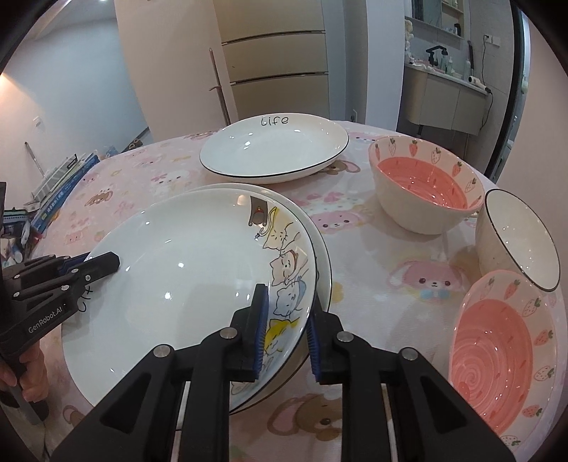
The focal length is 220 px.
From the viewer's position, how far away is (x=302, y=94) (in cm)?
97.4

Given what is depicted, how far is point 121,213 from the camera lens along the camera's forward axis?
0.259m

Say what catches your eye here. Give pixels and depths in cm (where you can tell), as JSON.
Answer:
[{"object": "white black-rimmed bowl", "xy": [515, 238]}, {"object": "strawberry-pattern pink bowl", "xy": [422, 188], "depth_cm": 20.2}, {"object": "shallow pink bowl", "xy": [497, 352]}]

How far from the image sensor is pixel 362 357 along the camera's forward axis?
6.3 cm

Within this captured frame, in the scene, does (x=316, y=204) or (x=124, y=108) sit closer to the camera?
(x=316, y=204)

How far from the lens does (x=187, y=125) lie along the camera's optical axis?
1.505 m

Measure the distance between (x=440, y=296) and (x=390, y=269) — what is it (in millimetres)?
52

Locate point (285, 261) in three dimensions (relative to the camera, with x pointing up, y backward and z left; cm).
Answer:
(-1.6, -14.4, -0.2)

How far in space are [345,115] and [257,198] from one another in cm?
173.0

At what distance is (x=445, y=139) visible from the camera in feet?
5.088

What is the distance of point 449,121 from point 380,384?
5.779ft

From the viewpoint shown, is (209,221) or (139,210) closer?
(209,221)

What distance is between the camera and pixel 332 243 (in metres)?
0.188

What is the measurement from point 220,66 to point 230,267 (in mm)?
1407

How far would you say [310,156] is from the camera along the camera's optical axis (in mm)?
288

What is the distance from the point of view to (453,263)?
15.7cm

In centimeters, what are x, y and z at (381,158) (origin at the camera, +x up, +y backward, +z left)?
(8.1, -20.0, -10.2)

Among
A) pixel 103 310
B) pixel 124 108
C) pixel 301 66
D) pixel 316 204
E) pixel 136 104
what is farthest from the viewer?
pixel 136 104
